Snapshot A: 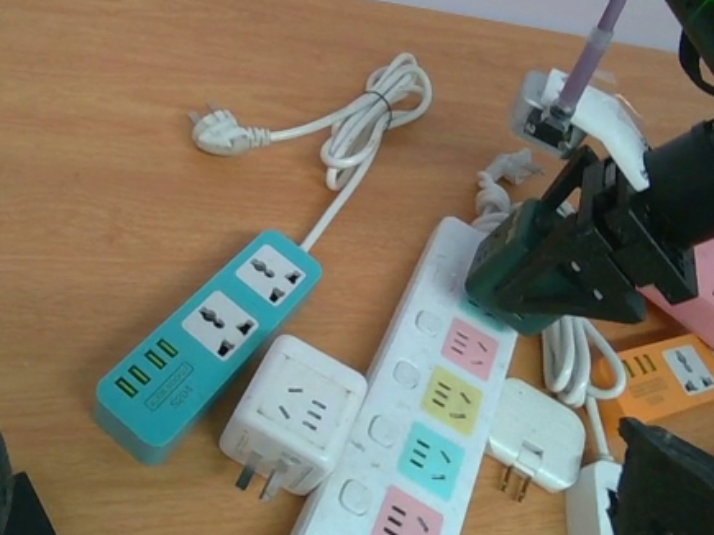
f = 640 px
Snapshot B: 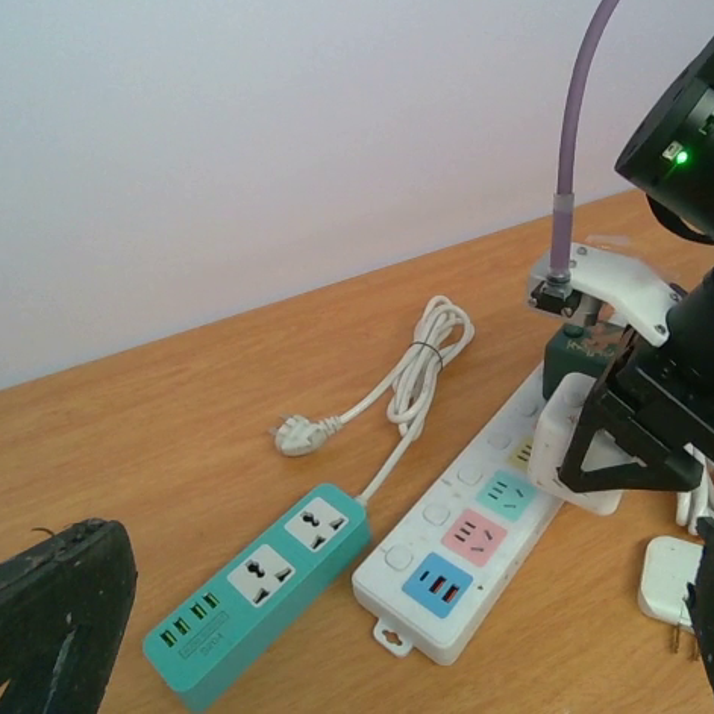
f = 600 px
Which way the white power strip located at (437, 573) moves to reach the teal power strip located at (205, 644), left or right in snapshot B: left.
